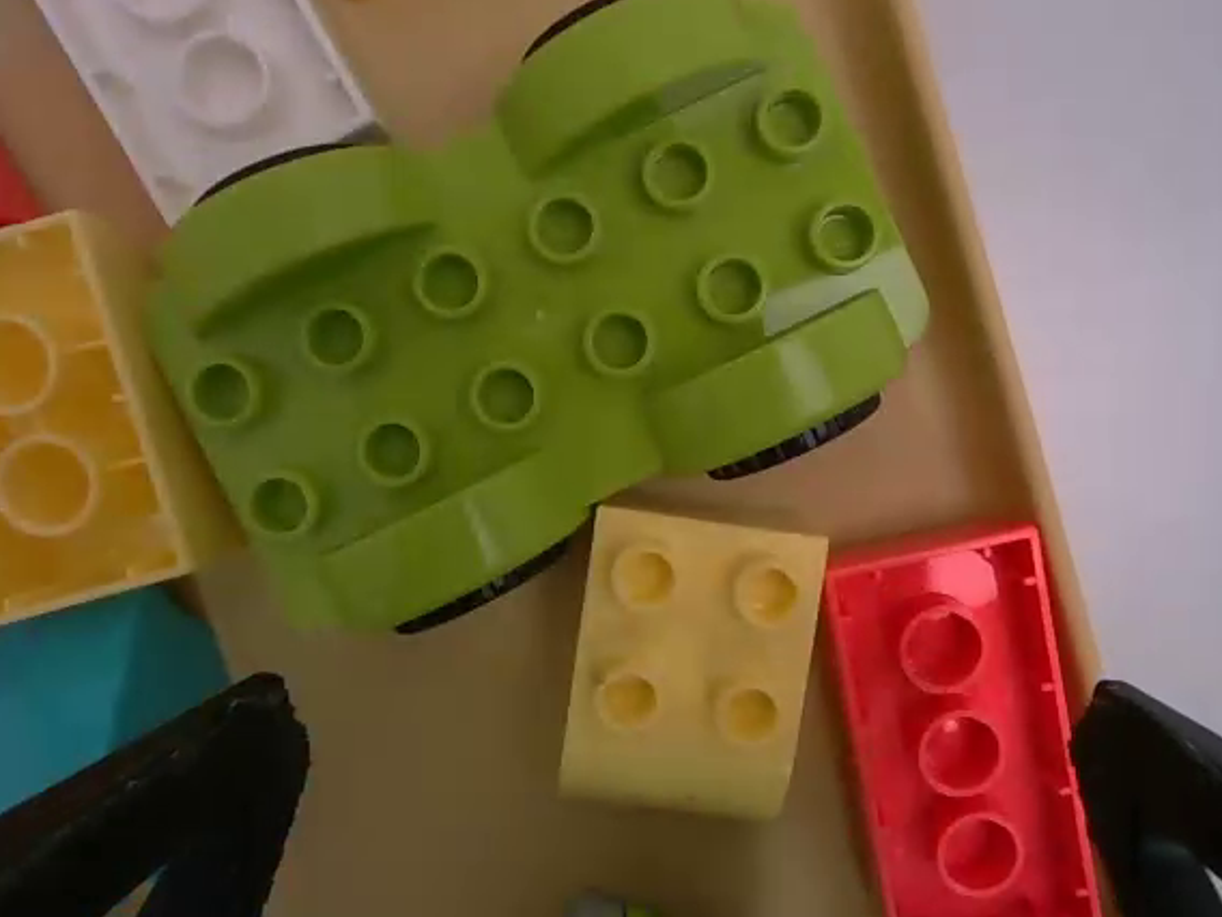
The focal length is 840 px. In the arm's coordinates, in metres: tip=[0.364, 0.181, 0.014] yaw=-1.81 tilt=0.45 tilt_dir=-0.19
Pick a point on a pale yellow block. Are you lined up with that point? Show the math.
Pale yellow block: at (693, 661)
Where the gripper would land: (689, 673)
Gap right in the picture ≈ 0.001 m
Gap up in the picture ≈ 0.001 m
Picture right, in the arm's axes = (cos(yaw), sin(yaw)) = (cos(-1.81), sin(-1.81)) = (-0.237, -0.972)
Picture up, in the arm's axes = (-sin(yaw), cos(yaw)) = (0.972, -0.237)
Move = gap right · picture right + gap up · picture up = 0.001 · (-0.237, -0.972) + 0.001 · (0.972, -0.237) = (0.001, -0.001) m
Target = tip + move = (0.364, 0.181) + (0.001, -0.001) = (0.365, 0.180) m
Length of the move = √(0.001² + (-0.001)²) = 0.001 m
Lined up (within 0.02 m)? 0.001 < 0.02, so yes
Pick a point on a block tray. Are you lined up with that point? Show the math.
Block tray: at (427, 745)
Where the gripper would land: (689, 673)
Gap right in the picture ≈ -0.042 m
Gap up in the picture ≈ -0.017 m
Picture right, in the arm's axes = (cos(yaw), sin(yaw)) = (cos(-1.81), sin(-1.81)) = (-0.237, -0.972)
Picture up, in the arm's axes = (-sin(yaw), cos(yaw)) = (0.972, -0.237)
Move = gap right · picture right + gap up · picture up = -0.042 · (-0.237, -0.972) + (-0.017) · (0.972, -0.237) = (-0.007, 0.045) m
Target = tip + move = (0.364, 0.181) + (-0.007, 0.045) = (0.357, 0.226) m
Length of the move = √((-0.007)² + 0.045²) = 0.046 m
Lined up (within 0.02 m)? 0.046 ≥ 0.02, so no
